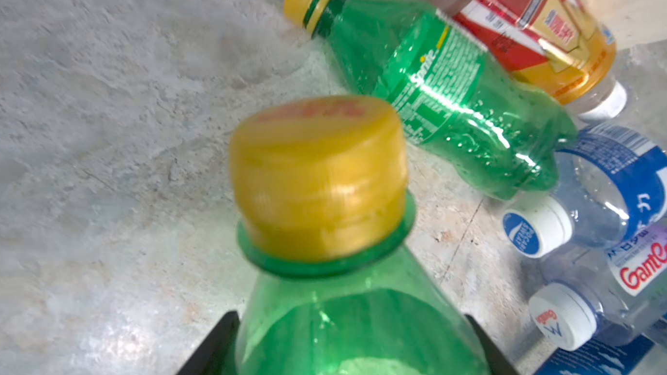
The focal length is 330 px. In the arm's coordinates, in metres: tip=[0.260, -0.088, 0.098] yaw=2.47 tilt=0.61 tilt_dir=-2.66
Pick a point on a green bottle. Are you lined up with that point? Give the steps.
Green bottle: at (482, 119)
Going straight down, the gripper lands at: (293, 252)
Offset right in the picture ≈ 0.080 m
Offset up in the picture ≈ 0.065 m
Picture right, in the arm's axes = (cos(yaw), sin(yaw)) = (cos(2.47), sin(2.47)) = (-0.783, 0.622)
Picture up, in the arm's axes = (-sin(yaw), cos(yaw)) = (-0.622, -0.783)
Move = offset right × picture right + offset up × picture up = 0.080 × (-0.783, 0.622) + 0.065 × (-0.622, -0.783) = (-0.103, -0.001) m
Target = tip + move = (0.260, -0.088) + (-0.103, -0.001) = (0.157, -0.089) m
Length of the move = √((-0.103)² + (-0.001)²) = 0.103 m
Lined up (within 0.02 m)? 0.103 ≥ 0.02, so no
